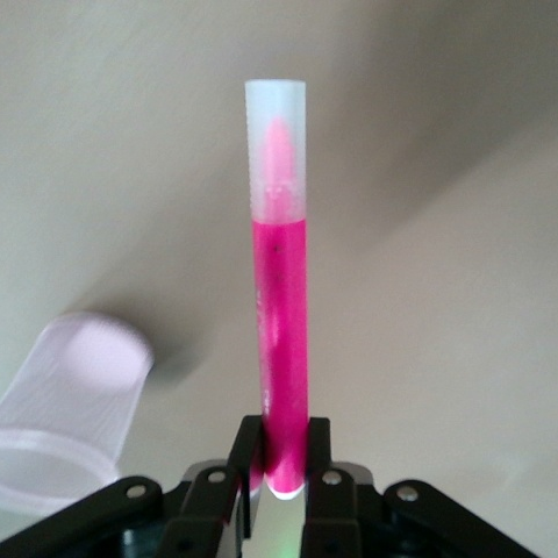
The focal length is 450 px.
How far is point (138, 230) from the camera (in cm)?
28.1
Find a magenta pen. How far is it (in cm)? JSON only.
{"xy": [278, 291], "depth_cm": 12.6}
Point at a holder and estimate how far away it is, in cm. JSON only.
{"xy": [55, 430], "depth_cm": 25.7}
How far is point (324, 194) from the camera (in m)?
0.267
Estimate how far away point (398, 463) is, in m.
0.459
